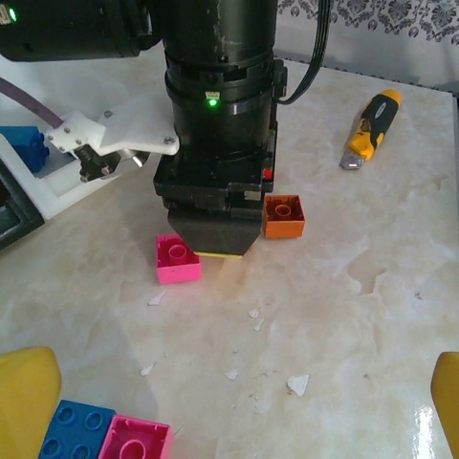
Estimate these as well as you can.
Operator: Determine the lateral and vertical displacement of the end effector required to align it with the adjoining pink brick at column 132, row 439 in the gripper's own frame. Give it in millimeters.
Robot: In the gripper's frame, pointing the fingers straight at the adjoining pink brick at column 132, row 439 calls for a shift of 58 millimeters left and 109 millimeters down.
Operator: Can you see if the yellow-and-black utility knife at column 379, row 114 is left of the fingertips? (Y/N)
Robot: N
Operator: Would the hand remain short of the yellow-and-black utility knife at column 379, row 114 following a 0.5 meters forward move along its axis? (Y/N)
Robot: N
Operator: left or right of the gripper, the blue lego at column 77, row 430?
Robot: To reach the blue lego at column 77, row 430, the hand has to go left.
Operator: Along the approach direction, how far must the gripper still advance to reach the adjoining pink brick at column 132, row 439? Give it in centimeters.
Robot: Along where the gripper points, the separation between its tips and the adjoining pink brick at column 132, row 439 is 5.7 centimeters.
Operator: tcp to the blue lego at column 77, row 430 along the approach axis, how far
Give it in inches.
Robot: Along where the gripper points, the separation between its tips and the blue lego at column 77, row 430 is 2.4 inches.
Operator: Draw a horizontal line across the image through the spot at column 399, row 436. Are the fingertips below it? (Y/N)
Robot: N.
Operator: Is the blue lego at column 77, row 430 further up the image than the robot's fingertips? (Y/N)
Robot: N.
